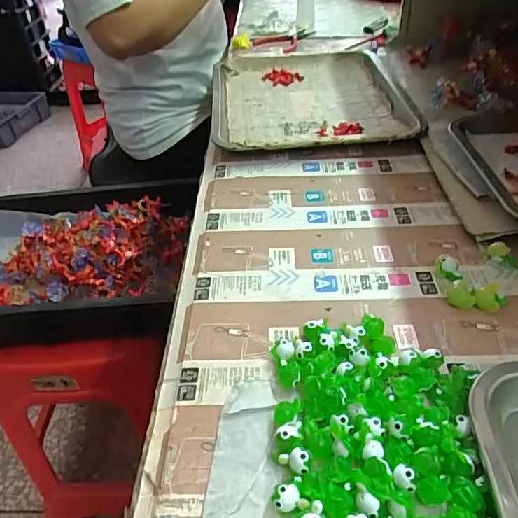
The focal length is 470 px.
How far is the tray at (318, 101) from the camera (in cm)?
65.1
